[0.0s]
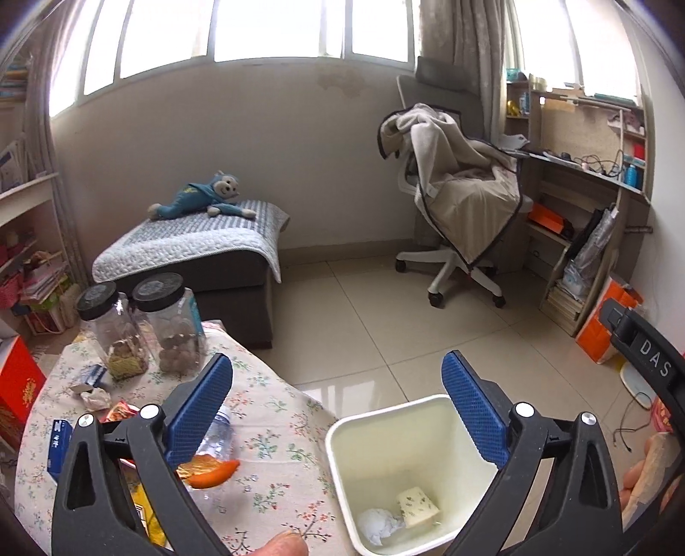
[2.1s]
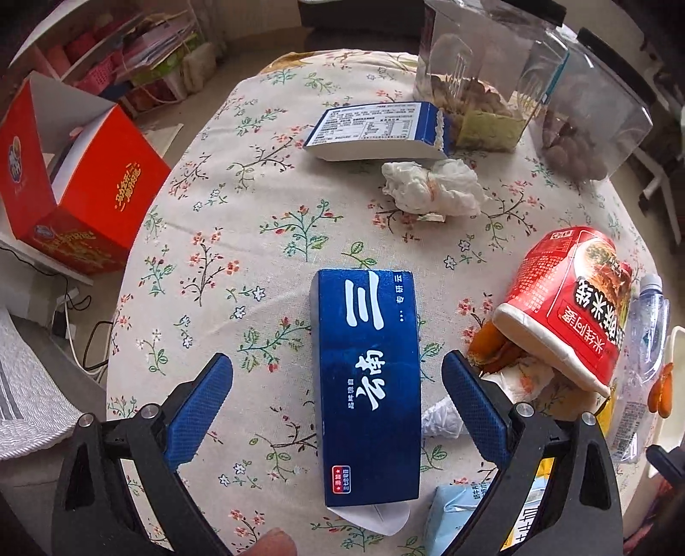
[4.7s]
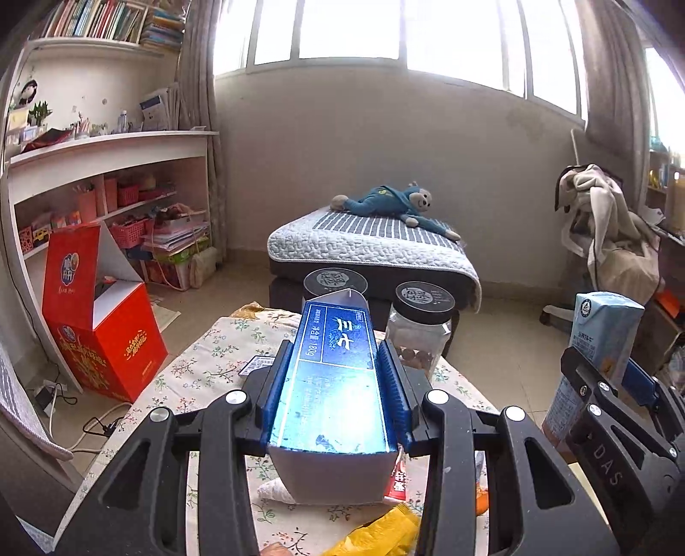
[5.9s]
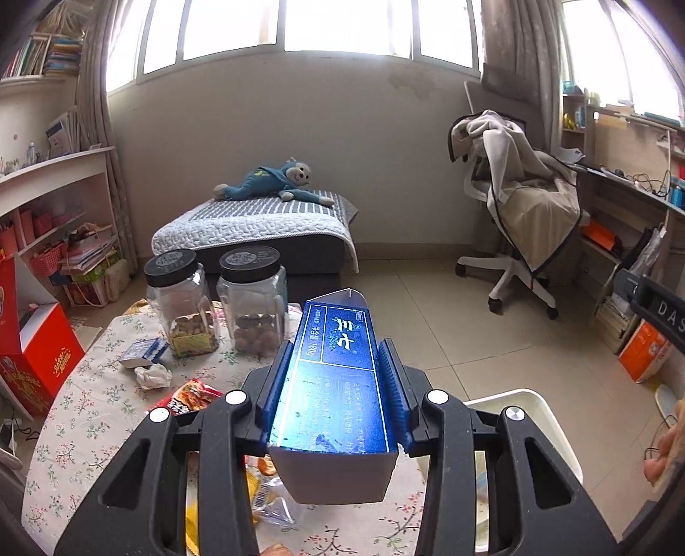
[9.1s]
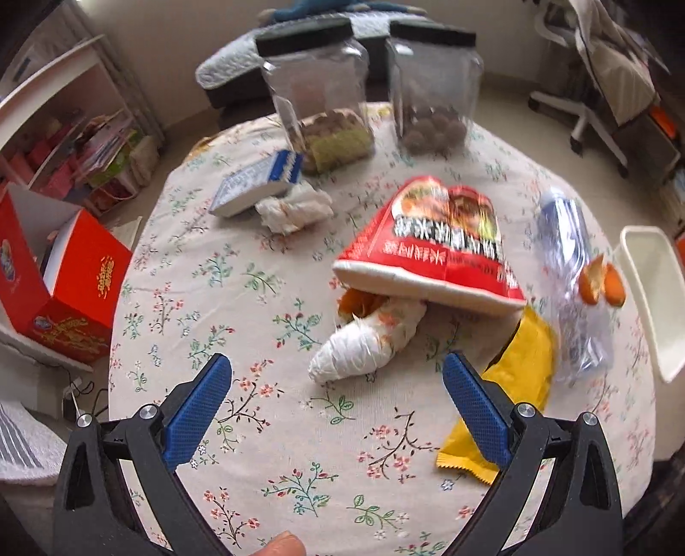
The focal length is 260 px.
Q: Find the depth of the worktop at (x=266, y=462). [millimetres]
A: 156
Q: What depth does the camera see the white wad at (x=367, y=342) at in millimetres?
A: 158
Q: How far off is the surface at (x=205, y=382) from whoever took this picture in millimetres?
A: 87
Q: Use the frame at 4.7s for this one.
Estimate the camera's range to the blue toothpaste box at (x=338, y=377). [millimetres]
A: 95
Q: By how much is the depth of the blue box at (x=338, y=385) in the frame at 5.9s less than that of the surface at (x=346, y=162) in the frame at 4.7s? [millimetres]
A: 1008
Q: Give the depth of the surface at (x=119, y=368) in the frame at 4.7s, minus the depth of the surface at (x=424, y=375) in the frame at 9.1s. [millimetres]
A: 318
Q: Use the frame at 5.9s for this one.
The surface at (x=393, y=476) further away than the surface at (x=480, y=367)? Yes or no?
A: No
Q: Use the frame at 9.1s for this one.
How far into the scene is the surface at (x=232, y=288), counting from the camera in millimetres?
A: 225
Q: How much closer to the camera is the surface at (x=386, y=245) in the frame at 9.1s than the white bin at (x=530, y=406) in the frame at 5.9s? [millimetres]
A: 149
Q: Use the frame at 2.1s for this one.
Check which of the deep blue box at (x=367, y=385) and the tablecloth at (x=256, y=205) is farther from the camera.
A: tablecloth
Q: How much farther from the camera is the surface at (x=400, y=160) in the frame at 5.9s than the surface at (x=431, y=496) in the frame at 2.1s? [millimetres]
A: 1011
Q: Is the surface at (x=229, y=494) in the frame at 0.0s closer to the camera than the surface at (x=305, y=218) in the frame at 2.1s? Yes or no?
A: No
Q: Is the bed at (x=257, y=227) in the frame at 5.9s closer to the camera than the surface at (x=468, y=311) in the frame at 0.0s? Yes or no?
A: Yes
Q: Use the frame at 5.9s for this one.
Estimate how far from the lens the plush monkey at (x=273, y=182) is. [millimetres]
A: 871
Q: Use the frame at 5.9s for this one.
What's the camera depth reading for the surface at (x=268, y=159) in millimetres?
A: 1068
